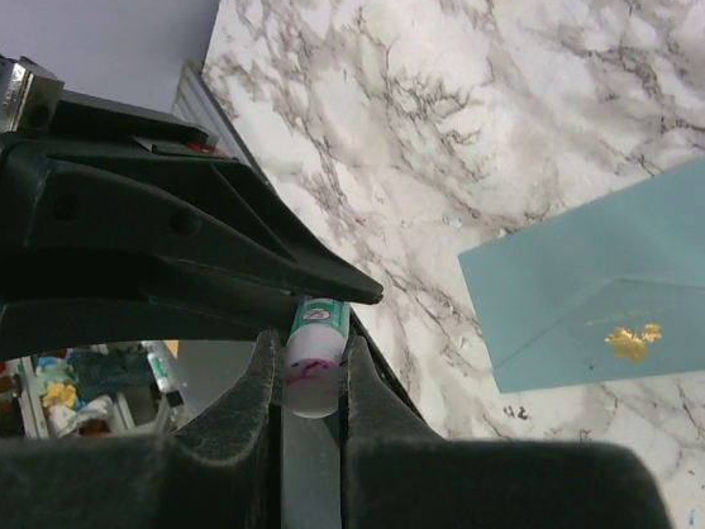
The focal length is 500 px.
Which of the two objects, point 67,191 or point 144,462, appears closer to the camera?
point 144,462

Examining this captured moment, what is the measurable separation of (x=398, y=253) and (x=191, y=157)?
0.955ft

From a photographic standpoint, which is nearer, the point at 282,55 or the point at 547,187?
the point at 547,187

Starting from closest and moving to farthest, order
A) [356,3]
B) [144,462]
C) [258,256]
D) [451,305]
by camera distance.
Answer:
[144,462], [258,256], [451,305], [356,3]

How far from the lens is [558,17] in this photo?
1.026 ft

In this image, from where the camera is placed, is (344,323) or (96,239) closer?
(96,239)

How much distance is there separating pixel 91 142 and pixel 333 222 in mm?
371

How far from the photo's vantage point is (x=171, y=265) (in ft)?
0.52

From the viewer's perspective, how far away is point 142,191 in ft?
0.43

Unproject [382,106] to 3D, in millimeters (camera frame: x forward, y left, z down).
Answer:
(436, -26, -137)

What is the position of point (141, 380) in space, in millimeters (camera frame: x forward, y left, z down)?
(2093, 908, 497)

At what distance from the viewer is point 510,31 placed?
0.34m

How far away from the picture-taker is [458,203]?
1.273ft

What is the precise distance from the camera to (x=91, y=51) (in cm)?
64.2

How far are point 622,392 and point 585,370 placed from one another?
0.03m

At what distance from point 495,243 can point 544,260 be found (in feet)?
0.13

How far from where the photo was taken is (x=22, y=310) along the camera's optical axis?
124mm

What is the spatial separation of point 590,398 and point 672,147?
162mm

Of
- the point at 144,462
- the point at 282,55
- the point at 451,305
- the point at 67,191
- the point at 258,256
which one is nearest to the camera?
the point at 144,462

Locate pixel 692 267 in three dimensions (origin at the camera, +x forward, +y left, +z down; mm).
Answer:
(272, -186, 2)

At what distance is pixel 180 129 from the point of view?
0.594 ft

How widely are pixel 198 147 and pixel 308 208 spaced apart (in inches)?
13.91

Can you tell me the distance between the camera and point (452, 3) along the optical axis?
0.37 m
